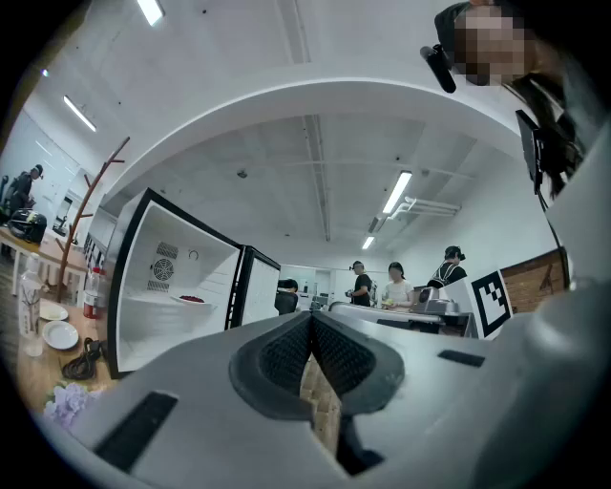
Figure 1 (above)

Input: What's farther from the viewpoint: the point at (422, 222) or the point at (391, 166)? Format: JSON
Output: {"result": "point at (422, 222)"}
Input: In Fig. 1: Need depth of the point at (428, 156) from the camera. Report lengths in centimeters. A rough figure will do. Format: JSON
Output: {"result_cm": 191}
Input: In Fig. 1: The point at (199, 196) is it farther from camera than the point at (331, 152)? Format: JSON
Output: {"result": true}
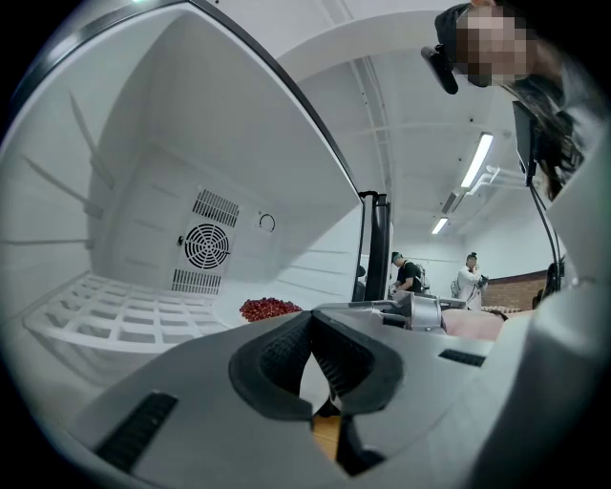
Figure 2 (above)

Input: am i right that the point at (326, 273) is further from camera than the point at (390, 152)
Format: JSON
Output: {"result": false}
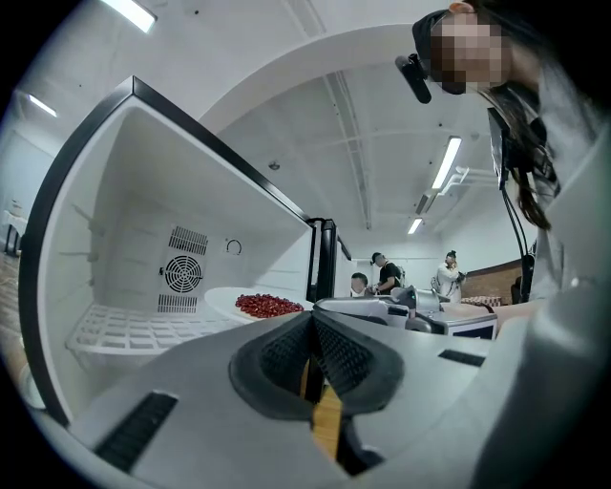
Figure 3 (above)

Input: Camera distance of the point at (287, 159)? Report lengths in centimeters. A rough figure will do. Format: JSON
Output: {"result_cm": 278}
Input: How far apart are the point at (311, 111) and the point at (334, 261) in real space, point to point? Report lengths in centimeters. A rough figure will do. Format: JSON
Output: {"result_cm": 256}
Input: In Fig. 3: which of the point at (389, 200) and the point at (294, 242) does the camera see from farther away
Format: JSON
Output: {"result": "point at (389, 200)"}
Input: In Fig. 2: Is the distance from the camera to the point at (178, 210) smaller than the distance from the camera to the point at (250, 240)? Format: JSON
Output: {"result": true}
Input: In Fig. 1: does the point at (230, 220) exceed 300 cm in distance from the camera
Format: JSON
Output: {"result": true}
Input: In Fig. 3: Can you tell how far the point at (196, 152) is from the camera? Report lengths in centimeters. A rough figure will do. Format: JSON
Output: {"result_cm": 12}
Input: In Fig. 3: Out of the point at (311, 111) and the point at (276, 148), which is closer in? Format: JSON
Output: {"result": "point at (311, 111)"}
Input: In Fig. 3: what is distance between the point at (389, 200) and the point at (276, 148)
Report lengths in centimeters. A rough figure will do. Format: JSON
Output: {"result_cm": 319}
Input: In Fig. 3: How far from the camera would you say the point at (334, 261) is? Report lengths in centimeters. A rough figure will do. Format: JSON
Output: {"result_cm": 32}
